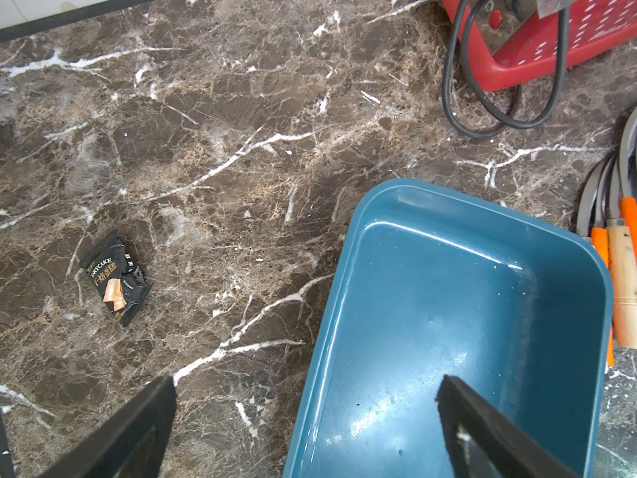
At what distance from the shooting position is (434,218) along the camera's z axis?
285 millimetres

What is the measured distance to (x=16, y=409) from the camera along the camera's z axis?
254 mm

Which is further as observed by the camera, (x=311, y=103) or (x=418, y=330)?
(x=311, y=103)

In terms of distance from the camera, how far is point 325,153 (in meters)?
0.314

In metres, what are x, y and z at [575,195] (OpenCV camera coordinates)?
(0.313, -0.050, 0.340)

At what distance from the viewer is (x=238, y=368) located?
0.915 ft

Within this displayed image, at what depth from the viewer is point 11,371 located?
0.842 feet

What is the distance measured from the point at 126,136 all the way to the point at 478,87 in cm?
37.7

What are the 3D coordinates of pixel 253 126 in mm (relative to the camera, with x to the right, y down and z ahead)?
(-77, -122, 308)

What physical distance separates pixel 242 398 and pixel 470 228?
29.0 centimetres

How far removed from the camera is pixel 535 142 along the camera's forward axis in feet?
1.124

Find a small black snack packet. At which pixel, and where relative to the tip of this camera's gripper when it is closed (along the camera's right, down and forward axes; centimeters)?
(117,282), offset (-19.5, -1.0, 16.1)

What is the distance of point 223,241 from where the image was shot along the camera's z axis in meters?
0.291

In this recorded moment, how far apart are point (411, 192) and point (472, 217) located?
0.067m

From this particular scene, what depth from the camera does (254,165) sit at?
30.4cm

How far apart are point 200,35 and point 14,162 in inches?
9.63
